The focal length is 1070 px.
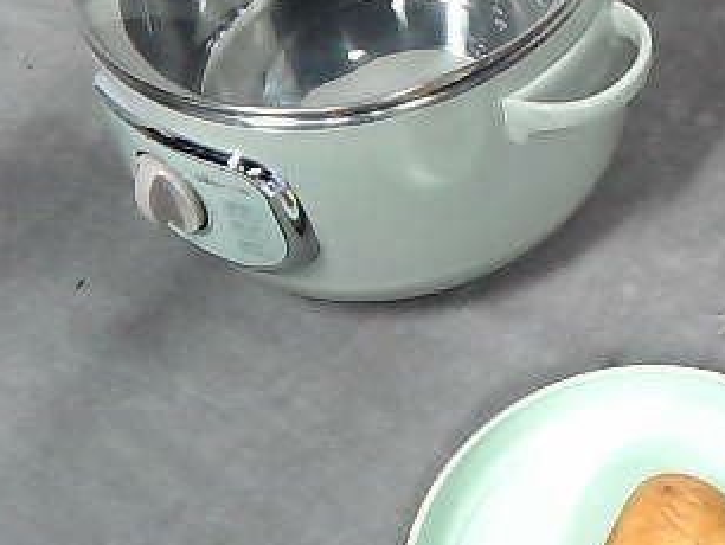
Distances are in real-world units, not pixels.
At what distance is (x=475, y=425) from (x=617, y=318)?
3.41 inches

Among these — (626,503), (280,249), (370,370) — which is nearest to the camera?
(626,503)

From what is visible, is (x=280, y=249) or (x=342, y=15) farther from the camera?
(x=342, y=15)

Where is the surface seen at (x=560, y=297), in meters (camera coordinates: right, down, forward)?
(0.095, 0.011, 0.514)

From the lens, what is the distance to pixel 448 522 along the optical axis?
44.0cm

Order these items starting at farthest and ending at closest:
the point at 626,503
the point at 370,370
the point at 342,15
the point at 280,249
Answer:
the point at 342,15
the point at 370,370
the point at 280,249
the point at 626,503

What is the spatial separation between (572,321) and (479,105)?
12.9cm

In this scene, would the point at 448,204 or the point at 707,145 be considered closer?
the point at 448,204

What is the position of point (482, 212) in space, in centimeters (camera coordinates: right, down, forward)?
(5.2, -2.6, 46.6)

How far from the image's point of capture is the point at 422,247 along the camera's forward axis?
473mm

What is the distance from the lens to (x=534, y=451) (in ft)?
1.485

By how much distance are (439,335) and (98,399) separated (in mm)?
166

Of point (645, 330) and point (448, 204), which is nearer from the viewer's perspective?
point (448, 204)

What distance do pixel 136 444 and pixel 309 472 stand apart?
0.085m

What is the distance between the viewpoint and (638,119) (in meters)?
0.572

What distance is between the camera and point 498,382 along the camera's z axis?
49.4 cm

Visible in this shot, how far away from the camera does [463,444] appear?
0.478m

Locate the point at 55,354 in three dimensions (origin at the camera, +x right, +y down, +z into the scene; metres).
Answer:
(-0.149, 0.041, 0.558)

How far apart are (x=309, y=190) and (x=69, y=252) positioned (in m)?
0.198

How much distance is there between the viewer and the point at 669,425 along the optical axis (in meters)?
0.448

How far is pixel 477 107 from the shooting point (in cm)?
42.7

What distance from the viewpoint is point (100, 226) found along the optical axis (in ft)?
1.979

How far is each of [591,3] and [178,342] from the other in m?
0.255
